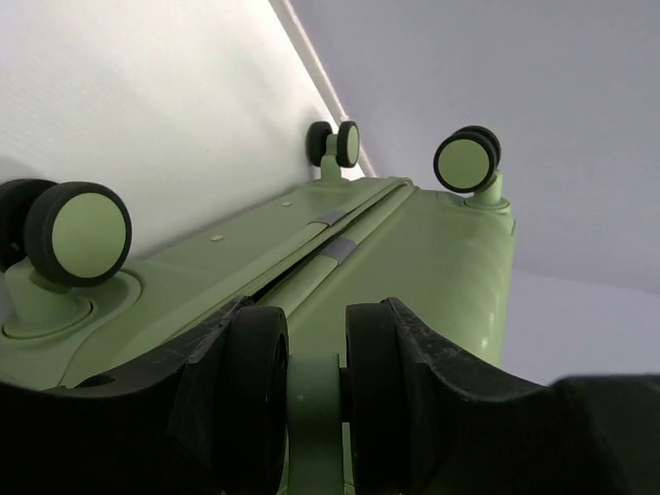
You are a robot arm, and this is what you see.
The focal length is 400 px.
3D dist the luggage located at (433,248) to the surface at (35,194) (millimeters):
235
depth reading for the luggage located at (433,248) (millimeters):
282
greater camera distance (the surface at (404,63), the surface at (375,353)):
surface at (404,63)
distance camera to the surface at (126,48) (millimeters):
257
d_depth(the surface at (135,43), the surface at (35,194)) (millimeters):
64
